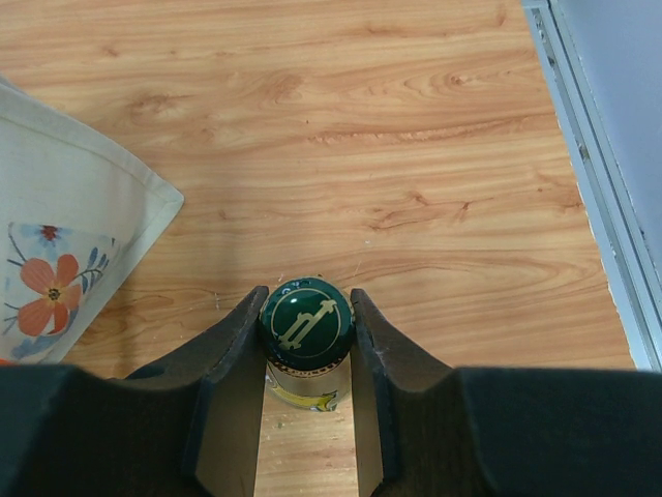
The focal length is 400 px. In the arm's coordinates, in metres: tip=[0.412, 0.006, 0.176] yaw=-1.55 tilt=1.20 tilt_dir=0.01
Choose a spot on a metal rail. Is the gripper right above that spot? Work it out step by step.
Metal rail: at (590, 155)
Going straight down, the gripper lands at: (310, 298)
Error right in the picture ≈ 0.254 m
Error up in the picture ≈ 0.169 m
Picture right, in the arm's axes = (cos(yaw), sin(yaw)) = (cos(-1.55), sin(-1.55)) = (0.021, -1.000)
Picture up, in the arm's axes = (-sin(yaw), cos(yaw)) = (1.000, 0.021)
Move = error right * picture right + error up * picture up = 0.254 * (0.021, -1.000) + 0.169 * (1.000, 0.021) = (0.174, -0.250) m
Target = tip + move = (0.412, 0.006) + (0.174, -0.250) = (0.586, -0.244) m
Length of the move = sqrt(0.174^2 + (-0.250)^2) = 0.305 m
Lined up (within 0.02 m)? 0.305 >= 0.02, so no
